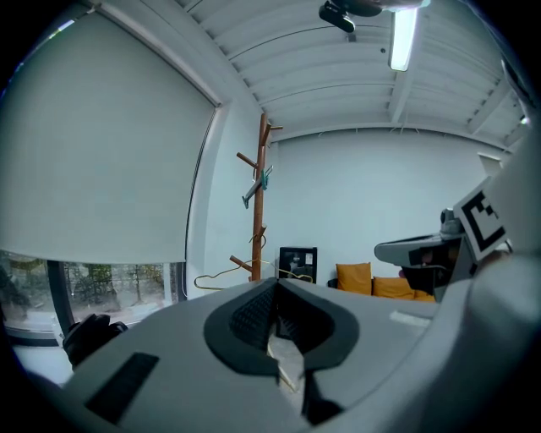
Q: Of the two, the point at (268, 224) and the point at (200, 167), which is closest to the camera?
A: The point at (200, 167).
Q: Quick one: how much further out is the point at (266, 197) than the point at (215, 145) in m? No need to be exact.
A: Approximately 0.8 metres.
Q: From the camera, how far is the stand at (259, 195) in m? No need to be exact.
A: Approximately 0.5 metres.
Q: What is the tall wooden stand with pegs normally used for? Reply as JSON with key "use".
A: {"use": "hanging coats and other clothes"}
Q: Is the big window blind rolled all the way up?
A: No, it's mostly down.
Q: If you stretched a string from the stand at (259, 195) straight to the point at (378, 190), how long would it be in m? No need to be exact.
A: Approximately 1.7 metres.
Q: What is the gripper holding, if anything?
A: Apparently a thin yellow wire-like object.
